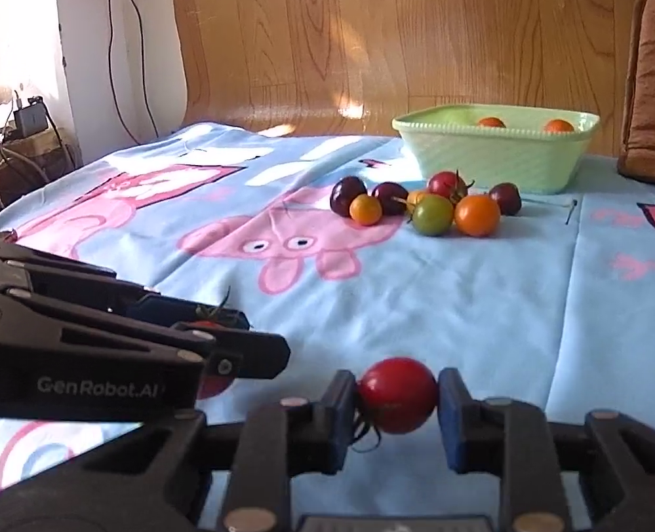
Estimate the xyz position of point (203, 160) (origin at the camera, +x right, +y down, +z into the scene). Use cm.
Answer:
(-16.1, -13.4, 60.5)

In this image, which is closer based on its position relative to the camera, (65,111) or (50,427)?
(50,427)

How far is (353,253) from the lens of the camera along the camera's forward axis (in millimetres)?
307

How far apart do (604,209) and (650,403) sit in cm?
20.7

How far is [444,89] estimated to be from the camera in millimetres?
592

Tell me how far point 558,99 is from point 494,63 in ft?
0.301

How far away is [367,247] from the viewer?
0.311 meters

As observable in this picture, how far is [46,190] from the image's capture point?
0.568m

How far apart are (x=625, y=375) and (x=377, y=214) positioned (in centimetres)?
20.7

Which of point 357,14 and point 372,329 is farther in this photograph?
point 357,14

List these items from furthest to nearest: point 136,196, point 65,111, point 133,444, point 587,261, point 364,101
1. point 65,111
2. point 364,101
3. point 136,196
4. point 587,261
5. point 133,444

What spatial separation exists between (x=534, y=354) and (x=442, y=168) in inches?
9.56

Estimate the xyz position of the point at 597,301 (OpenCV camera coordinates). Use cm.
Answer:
(13.5, 1.8, 21.9)

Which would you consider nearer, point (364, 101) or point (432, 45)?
point (432, 45)

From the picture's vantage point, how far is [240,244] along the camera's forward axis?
13.45 inches

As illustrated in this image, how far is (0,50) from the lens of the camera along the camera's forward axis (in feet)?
2.702

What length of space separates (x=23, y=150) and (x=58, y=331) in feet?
2.665

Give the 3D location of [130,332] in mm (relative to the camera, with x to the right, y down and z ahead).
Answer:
(-54, 18, 125)

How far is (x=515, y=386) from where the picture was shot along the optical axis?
7.20 inches

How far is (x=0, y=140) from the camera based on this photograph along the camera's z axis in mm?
736

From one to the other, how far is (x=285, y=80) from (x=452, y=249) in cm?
51.5

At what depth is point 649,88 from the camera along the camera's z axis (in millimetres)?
439

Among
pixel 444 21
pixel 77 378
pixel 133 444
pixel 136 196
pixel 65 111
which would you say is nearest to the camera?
pixel 133 444
